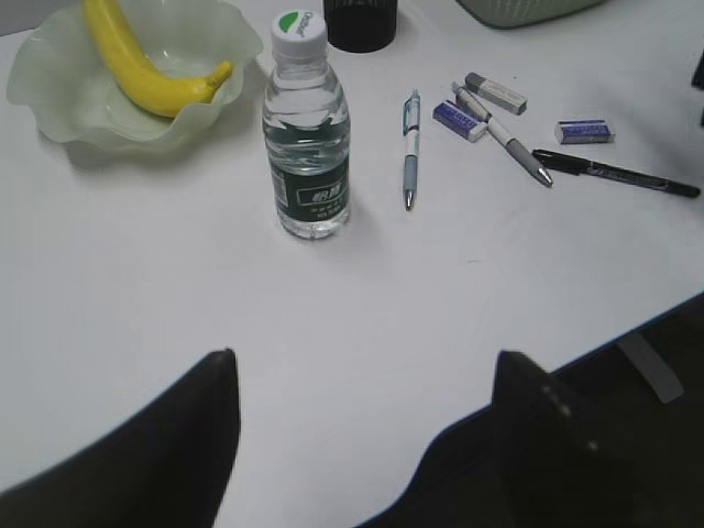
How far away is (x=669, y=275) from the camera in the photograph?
0.41 metres

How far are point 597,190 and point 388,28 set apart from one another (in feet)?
0.87

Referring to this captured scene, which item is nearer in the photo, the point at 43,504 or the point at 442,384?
the point at 43,504

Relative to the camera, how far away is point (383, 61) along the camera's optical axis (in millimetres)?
560

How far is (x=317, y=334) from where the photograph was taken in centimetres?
37.7

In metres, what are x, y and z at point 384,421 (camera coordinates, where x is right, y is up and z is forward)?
(0.020, -0.112, 0.342)

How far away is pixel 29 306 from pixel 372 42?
1.297 ft

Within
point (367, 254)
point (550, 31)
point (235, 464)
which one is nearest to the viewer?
point (235, 464)

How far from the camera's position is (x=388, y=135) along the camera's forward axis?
495 millimetres

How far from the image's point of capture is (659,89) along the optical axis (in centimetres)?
53.5

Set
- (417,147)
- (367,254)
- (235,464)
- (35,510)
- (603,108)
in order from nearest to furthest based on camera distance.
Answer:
(35,510), (235,464), (367,254), (417,147), (603,108)

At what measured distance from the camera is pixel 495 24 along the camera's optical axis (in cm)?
58.9

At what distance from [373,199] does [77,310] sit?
237 millimetres

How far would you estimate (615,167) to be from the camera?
0.47 metres

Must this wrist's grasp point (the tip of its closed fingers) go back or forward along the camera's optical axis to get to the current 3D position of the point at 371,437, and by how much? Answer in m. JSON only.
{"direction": "forward", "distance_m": 0.216}

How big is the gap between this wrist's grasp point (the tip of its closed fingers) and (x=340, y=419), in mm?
236

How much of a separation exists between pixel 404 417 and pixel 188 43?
42.4 centimetres

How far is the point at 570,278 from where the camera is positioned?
0.41 metres

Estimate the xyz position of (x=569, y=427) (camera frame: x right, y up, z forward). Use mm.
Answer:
(34, -29, 86)

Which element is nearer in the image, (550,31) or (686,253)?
(686,253)

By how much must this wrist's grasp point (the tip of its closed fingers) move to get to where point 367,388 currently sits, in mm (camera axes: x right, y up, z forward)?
(8, -64, 234)

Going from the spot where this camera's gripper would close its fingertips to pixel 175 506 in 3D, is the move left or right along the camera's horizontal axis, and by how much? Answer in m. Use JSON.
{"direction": "left", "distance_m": 0.030}

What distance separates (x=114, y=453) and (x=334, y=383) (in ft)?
0.94

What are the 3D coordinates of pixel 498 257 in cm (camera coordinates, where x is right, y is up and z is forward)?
(11.2, -1.1, 41.7)

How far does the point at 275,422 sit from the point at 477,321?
0.15m

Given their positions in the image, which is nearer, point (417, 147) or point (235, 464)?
point (235, 464)

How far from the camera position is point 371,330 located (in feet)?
1.24
